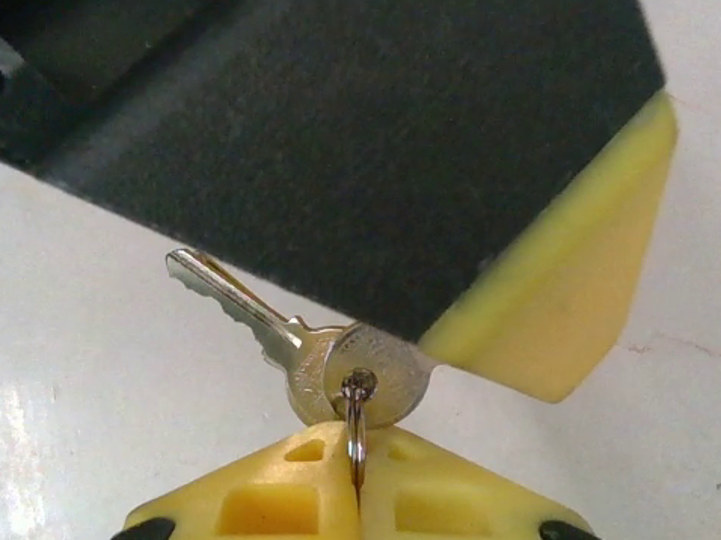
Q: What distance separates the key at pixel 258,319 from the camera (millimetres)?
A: It's roughly 94 millimetres from the lens.
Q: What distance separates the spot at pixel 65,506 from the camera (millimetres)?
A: It's roughly 178 millimetres from the lens.
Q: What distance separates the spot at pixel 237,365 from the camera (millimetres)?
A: It's roughly 194 millimetres from the lens.
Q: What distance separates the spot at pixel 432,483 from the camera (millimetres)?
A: It's roughly 74 millimetres from the lens.
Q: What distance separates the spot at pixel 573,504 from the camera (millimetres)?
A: It's roughly 176 millimetres from the lens.
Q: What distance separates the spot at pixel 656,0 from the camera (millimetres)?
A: It's roughly 258 millimetres from the lens.
